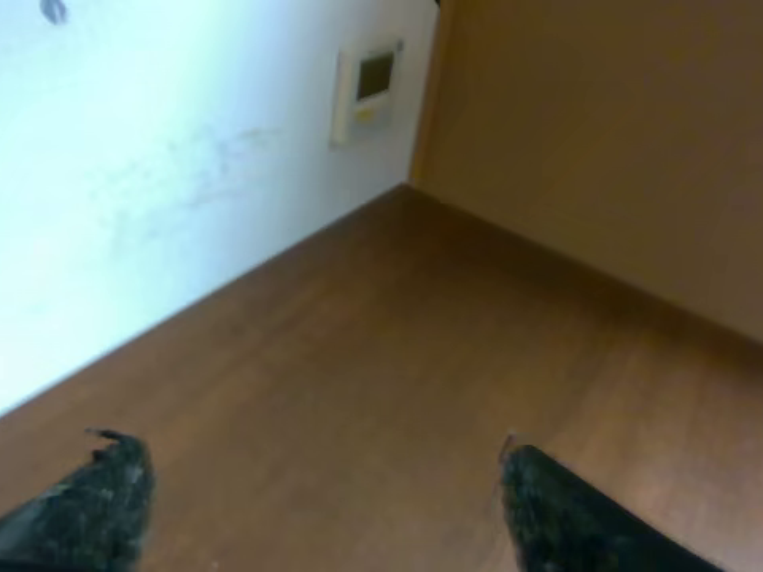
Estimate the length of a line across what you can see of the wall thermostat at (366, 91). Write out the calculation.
True span ≈ 12.3 cm
Edge pixels: (361, 138), (371, 46)
Span in the image = √((371 - 361)² + (138 - 46)²) = 93 px
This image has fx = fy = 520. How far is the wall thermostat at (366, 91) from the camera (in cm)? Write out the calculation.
Depth = focal length × true span / span in the image = 520 × 12.3 / 93 = 68.8 cm
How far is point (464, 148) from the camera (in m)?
0.830
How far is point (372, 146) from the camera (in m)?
0.787
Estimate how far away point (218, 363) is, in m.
0.557
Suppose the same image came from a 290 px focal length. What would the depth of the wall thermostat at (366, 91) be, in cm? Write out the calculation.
Depth = focal length × true span / span in the image = 290 × 12.3 / 93 = 38.4 cm
